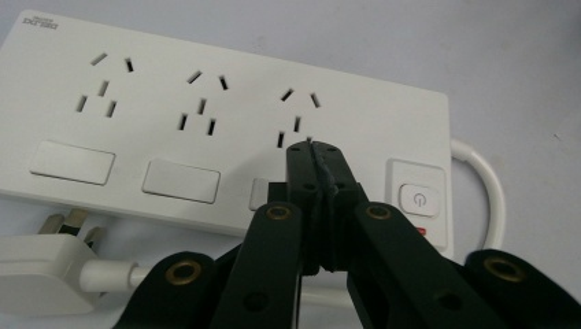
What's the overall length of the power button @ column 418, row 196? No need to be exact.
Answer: 2 centimetres
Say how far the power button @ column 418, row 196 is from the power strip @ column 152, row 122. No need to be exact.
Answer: 12 centimetres
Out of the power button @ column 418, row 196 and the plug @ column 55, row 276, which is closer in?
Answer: the plug
